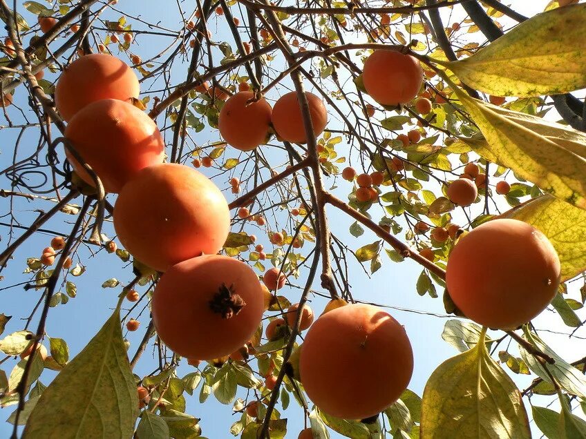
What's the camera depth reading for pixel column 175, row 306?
28.7 cm
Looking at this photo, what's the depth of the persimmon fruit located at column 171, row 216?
29.5 cm
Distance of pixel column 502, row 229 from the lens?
30.7 cm
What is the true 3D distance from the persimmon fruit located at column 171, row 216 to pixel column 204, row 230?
2.3 cm
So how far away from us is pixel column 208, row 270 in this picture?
29.0 cm
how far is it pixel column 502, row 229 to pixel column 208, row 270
17.7 cm
